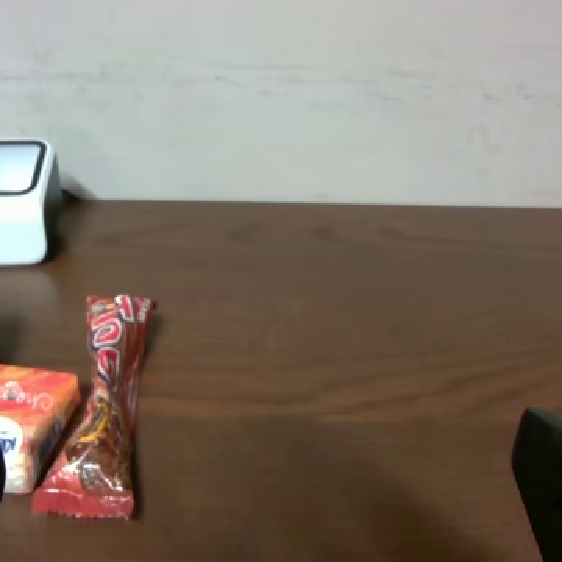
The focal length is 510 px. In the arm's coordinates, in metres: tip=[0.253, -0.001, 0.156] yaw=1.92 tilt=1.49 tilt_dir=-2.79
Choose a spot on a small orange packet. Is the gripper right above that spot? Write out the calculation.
Small orange packet: pixel (28, 403)
Where the gripper would land: below the image
Error right in the image ≈ -0.120 m
Error up in the image ≈ 0.142 m
Image right, in the arm's axes = (cos(yaw), sin(yaw)) = (cos(1.92), sin(1.92)) = (-0.342, 0.940)
Image up, in the arm's axes = (-sin(yaw), cos(yaw)) = (-0.940, -0.342)
Move = error right · image right + error up · image up = -0.120 · (-0.342, 0.940) + 0.142 · (-0.940, -0.342) = (-0.092, -0.161) m
Target = tip + move = (0.253, -0.001) + (-0.092, -0.161) = (0.161, -0.162) m
Length of the move = √((-0.092)² + (-0.161)²) = 0.185 m
Lined up (within 0.02 m)? 0.185 ≥ 0.02, so no
